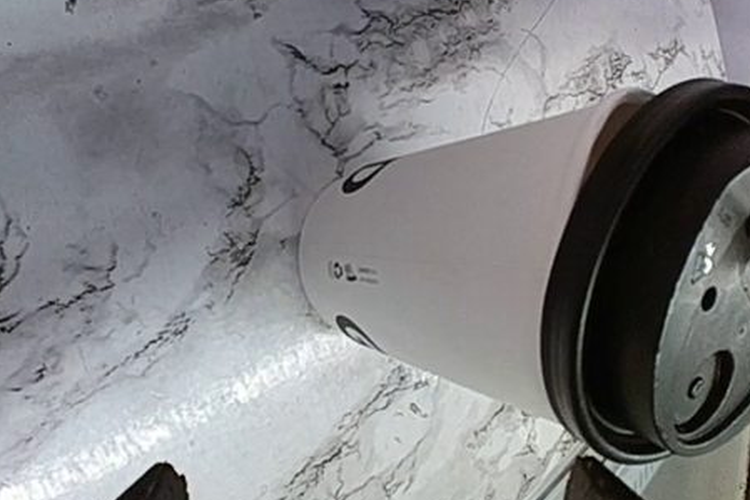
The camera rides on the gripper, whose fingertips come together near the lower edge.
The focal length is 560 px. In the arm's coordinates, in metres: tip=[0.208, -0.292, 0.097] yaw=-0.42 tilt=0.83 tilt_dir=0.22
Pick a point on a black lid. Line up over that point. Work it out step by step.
Black lid: pixel (690, 280)
Going straight down, the gripper lands at: (185, 383)
Offset right in the image ~ 0.037 m
Offset up in the image ~ 0.038 m
Image right, in the arm's axes = (cos(yaw), sin(yaw)) = (cos(-0.42), sin(-0.42)) = (0.913, -0.408)
Image up, in the arm's axes = (-sin(yaw), cos(yaw)) = (0.408, 0.913)
Move = offset right * image right + offset up * image up = 0.037 * (0.913, -0.408) + 0.038 * (0.408, 0.913) = (0.049, 0.020) m
Goal = tip + move = (0.208, -0.292) + (0.049, 0.020) = (0.257, -0.272) m
Length of the move = sqrt(0.049**2 + 0.020**2) = 0.053 m
Lined up before moving (within 0.02 m)? 0.053 >= 0.02, so no
